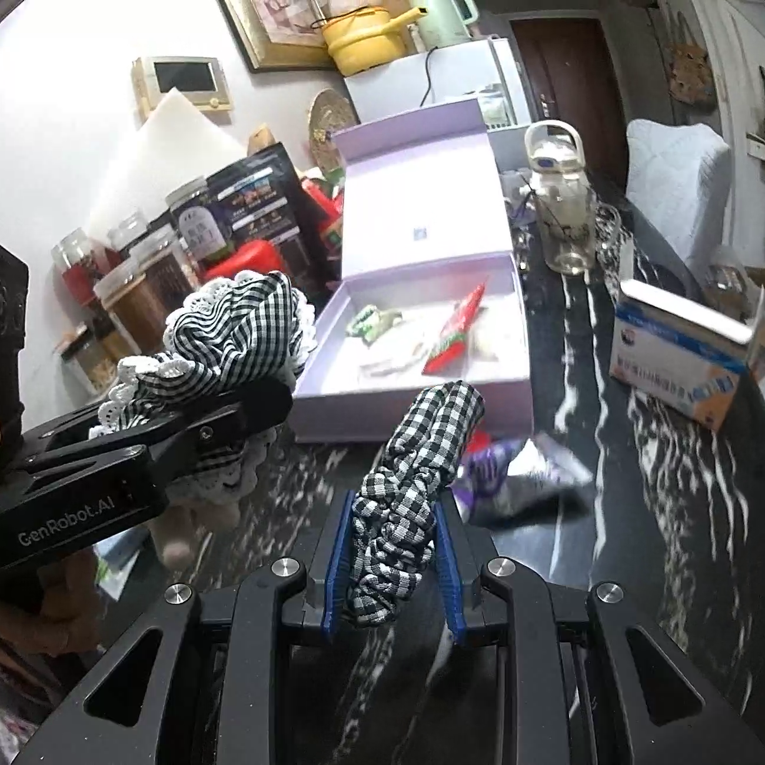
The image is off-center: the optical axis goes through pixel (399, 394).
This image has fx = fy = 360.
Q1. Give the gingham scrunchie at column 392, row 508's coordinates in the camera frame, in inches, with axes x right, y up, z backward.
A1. [0.0, -1.3, -4.2]

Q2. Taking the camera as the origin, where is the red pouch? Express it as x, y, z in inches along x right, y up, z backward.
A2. [2.1, 2.0, -12.9]

